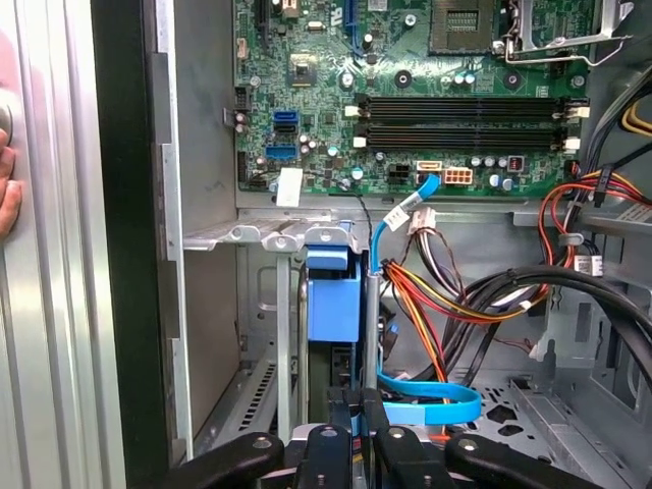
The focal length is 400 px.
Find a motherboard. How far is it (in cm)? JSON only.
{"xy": [374, 96], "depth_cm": 28.3}
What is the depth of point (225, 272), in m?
0.293
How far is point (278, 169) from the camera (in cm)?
29.3
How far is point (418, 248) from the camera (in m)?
0.292
